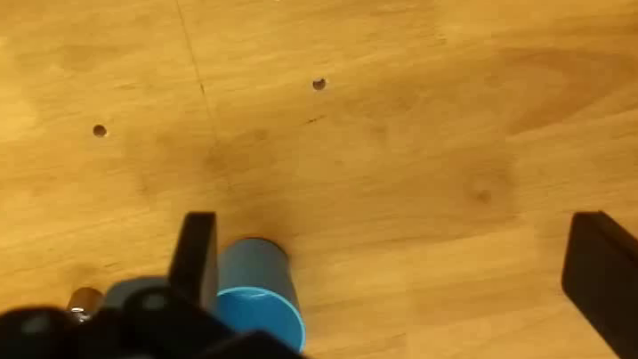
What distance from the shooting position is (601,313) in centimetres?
14.9

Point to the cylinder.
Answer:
(85, 301)

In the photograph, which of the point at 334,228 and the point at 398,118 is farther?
the point at 334,228

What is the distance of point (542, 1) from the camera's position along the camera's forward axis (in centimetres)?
42.5

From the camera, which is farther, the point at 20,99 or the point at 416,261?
the point at 416,261

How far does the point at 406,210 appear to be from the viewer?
485 millimetres

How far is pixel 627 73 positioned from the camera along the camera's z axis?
17.60 inches

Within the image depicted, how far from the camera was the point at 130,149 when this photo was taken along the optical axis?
0.459 meters

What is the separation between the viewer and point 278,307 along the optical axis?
482 mm

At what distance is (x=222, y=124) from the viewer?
453 millimetres

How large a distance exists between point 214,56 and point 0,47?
0.473 ft

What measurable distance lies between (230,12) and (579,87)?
239 mm

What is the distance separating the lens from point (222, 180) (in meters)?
0.471

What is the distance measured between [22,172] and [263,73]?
193 mm

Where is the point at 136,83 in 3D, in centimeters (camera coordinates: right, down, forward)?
(-12.5, -6.6, 43.9)

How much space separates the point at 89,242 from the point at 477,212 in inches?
11.52

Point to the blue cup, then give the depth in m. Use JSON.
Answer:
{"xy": [262, 312], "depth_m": 0.491}

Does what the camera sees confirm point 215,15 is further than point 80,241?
No

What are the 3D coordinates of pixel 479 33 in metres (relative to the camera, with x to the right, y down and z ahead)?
(0.104, -0.096, 0.432)
